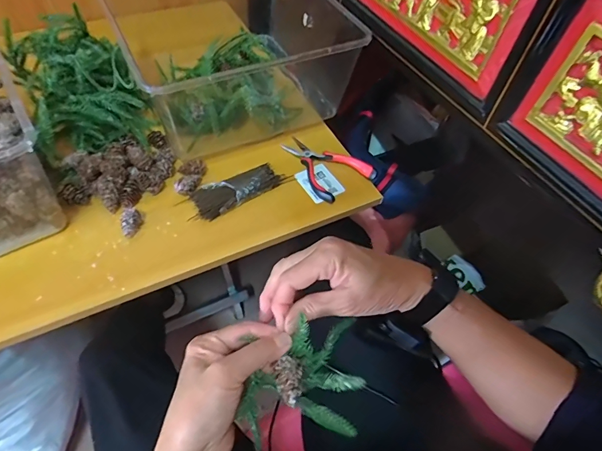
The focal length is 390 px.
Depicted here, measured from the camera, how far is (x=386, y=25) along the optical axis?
482mm

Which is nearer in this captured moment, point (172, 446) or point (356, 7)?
point (172, 446)

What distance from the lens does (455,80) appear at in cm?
42.2

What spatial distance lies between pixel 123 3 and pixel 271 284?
27.23 inches

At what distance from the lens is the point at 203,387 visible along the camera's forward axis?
275mm

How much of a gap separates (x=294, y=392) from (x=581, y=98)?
0.329 metres

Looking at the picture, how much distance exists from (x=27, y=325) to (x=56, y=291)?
0.139 feet

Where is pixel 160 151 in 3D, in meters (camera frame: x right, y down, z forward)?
(-0.194, -0.101, 0.533)

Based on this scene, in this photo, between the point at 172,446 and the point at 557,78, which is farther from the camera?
the point at 557,78

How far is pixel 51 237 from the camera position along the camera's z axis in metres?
0.455

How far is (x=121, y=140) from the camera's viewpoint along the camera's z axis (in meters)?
0.528

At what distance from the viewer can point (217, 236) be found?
1.581 ft

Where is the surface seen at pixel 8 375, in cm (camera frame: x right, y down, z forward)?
(-46.3, 23.8, 60.9)

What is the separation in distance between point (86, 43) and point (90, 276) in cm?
32.9

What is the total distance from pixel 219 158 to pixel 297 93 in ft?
0.569

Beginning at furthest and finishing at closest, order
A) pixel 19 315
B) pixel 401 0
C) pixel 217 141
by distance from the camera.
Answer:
pixel 217 141
pixel 401 0
pixel 19 315

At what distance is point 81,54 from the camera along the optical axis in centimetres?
46.4

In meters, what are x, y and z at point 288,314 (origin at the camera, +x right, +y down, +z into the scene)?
(-0.011, 0.073, 0.317)

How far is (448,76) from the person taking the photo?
0.428 meters

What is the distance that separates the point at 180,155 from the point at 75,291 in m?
0.212

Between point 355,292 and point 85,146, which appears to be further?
point 85,146

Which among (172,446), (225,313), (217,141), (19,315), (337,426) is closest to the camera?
(172,446)

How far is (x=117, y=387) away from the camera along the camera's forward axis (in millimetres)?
473
